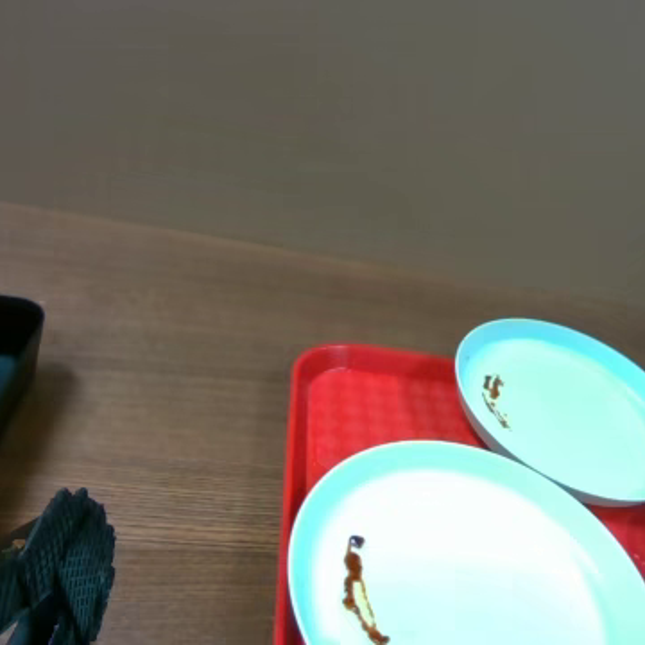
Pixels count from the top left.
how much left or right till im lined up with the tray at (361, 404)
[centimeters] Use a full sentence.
Laterally, the tray at (361, 404) lies away from the gripper tips by 2.7 cm to the left.
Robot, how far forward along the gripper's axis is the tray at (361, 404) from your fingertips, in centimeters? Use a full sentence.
The axial distance from the jaws to the tray at (361, 404) is 27.4 cm.
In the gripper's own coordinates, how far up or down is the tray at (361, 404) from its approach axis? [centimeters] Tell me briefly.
You'd move 16.0 cm down.
